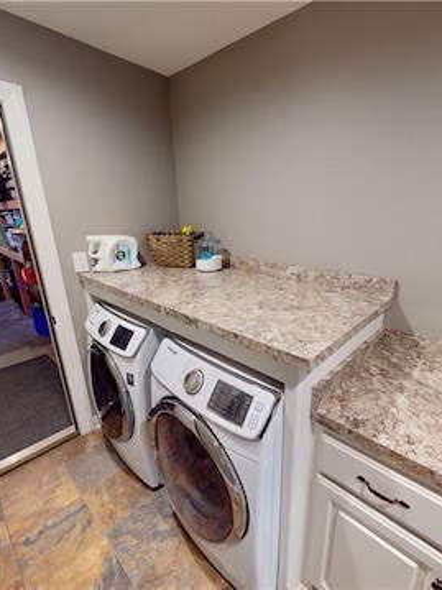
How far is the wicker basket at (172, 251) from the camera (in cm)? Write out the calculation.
Edges: (145, 238), (200, 238)
True span ≈ 32.6 cm
Span in pixels = 200 − 145 = 55 px
Focal length ≈ 300 px
Depth = focal length × true span ÷ span in pixels = 300 × 32.6 ÷ 55 = 177.8 cm
